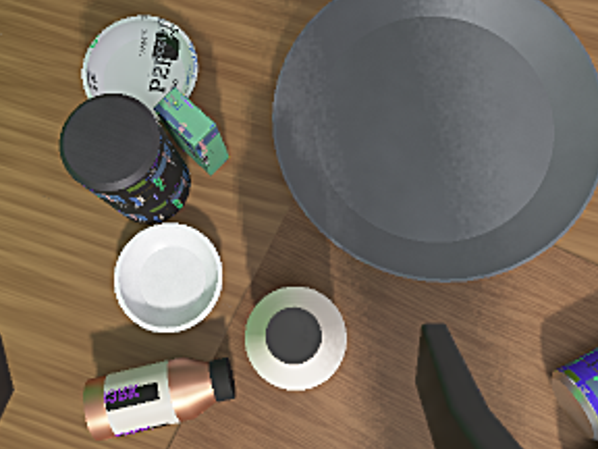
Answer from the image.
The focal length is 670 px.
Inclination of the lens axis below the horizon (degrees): 79
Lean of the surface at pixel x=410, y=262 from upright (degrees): 55
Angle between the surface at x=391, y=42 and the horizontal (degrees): 0
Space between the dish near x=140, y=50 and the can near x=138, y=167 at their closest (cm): 1.3
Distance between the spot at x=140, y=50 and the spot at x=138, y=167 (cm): 18.3
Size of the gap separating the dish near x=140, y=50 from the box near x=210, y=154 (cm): 1.3
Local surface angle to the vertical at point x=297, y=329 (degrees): 90
